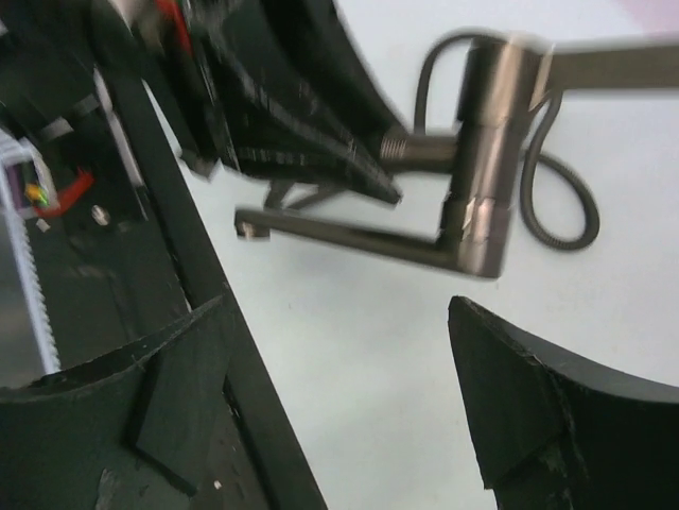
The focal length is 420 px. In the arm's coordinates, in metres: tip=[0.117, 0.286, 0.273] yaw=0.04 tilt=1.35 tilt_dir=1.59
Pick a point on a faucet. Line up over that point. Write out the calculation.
Faucet: at (482, 160)
Going straight down, the gripper lands at: (322, 399)
Error right in the picture ≈ 0.052 m
Error up in the picture ≈ 0.051 m
Picture right, in the arm's axes = (cos(yaw), sin(yaw)) = (cos(0.04), sin(0.04)) = (0.999, 0.040)
Picture up, in the arm's axes = (-sin(yaw), cos(yaw)) = (-0.040, 0.999)
Move = error right × picture right + error up × picture up = 0.052 × (0.999, 0.040) + 0.051 × (-0.040, 0.999) = (0.050, 0.053) m
New position = tip + move = (0.117, 0.286) + (0.050, 0.053) = (0.167, 0.339) m
Distance to move = √(0.050² + 0.053²) = 0.073 m
Already lined up (within 0.02 m)? 0.073 ≥ 0.02, so no
